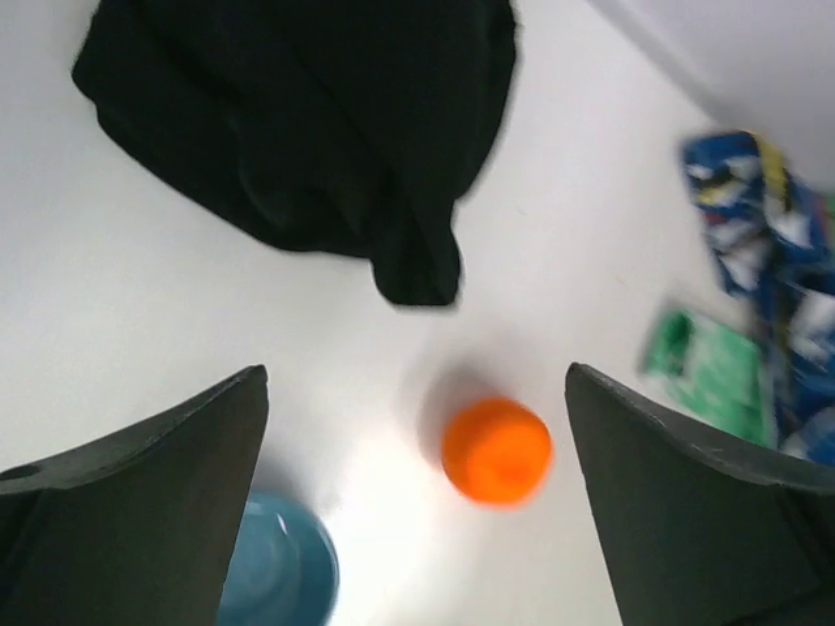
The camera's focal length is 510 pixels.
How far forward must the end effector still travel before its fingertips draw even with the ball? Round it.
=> Approx. 2 inches.
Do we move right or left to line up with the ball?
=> Right.
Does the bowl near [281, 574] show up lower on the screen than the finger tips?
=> Yes.
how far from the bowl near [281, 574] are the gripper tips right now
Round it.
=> Approx. 10 inches.
